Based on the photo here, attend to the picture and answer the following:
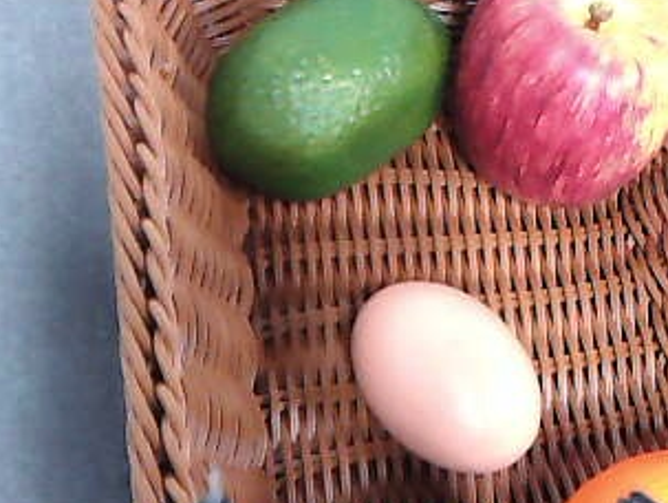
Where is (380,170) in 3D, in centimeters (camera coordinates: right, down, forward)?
(1.5, -2.6, 32.9)

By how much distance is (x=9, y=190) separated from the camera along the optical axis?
0.324 meters

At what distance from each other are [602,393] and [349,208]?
0.328 feet

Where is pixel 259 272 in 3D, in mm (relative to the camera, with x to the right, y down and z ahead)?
(-23, 6, 309)

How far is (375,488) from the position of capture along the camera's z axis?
0.286 meters

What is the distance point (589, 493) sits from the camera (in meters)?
0.253

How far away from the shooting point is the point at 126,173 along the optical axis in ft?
0.846

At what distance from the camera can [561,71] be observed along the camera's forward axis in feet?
0.897

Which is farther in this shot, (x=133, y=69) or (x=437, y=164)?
(x=437, y=164)

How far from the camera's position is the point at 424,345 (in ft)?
0.872

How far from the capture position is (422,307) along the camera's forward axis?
0.893 ft

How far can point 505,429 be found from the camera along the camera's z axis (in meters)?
0.259

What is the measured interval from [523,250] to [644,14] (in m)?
0.084

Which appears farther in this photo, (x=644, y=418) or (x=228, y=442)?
(x=644, y=418)

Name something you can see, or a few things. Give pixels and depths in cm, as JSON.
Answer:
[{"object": "basket", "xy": [175, 265], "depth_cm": 25.5}, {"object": "egg", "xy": [448, 378], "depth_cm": 26.1}]

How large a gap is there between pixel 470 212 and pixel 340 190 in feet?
0.160

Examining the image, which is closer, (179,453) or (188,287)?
(179,453)

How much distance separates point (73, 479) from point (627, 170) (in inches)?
7.21
